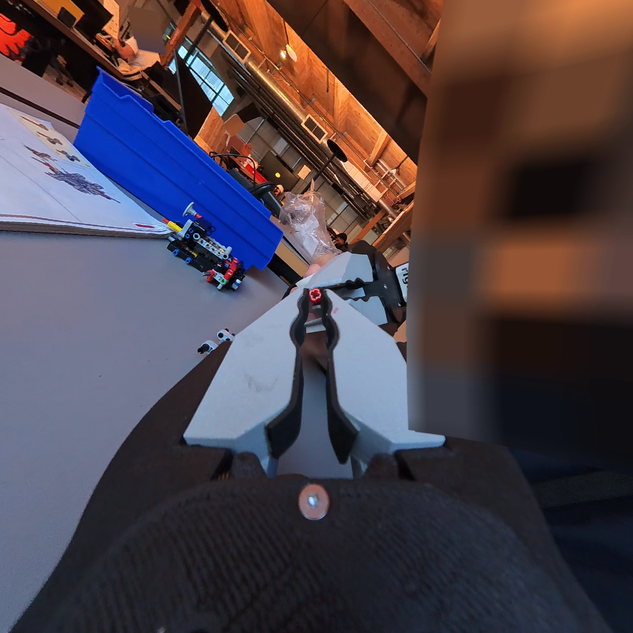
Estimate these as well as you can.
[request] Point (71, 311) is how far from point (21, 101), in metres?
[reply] The 3D distance between point (21, 101) and point (71, 311) comes to 0.404 m.
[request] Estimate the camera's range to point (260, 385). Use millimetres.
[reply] The camera is separated from point (260, 385) by 78 mm.
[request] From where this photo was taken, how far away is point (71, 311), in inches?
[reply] Point (71, 311) has a depth from the camera of 6.4 in.
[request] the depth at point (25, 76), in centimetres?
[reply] Relative to the camera, point (25, 76) sits at a depth of 43.0 cm.
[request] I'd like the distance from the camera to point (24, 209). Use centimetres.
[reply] Seen from the camera, point (24, 209) lies at a depth of 18.9 cm.
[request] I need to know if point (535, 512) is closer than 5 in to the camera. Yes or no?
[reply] Yes
